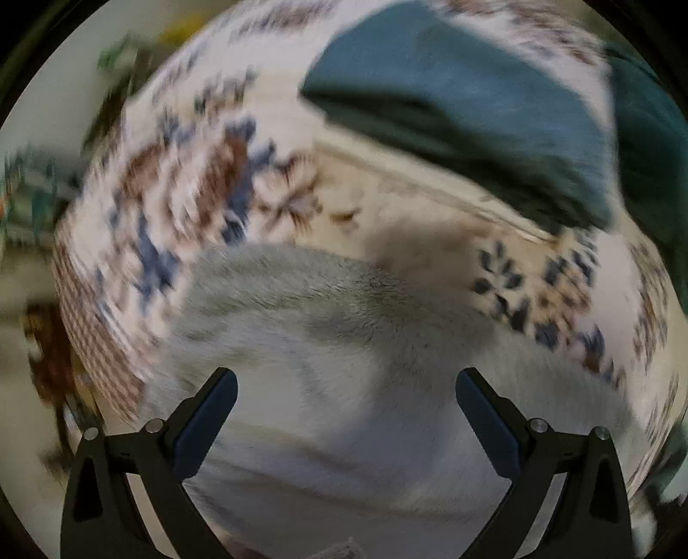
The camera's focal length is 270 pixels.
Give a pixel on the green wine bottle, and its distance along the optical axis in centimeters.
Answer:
I can't spot any green wine bottle.
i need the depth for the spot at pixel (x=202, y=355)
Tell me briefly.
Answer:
Along the camera's viewing axis, the spot at pixel (x=202, y=355) is 23.4 cm out.
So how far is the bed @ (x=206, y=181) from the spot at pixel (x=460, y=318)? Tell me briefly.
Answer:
Straight-line distance, the bed @ (x=206, y=181) to the spot at pixel (x=460, y=318): 32.9 cm.
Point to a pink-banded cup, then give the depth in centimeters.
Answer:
There isn't a pink-banded cup in this view.
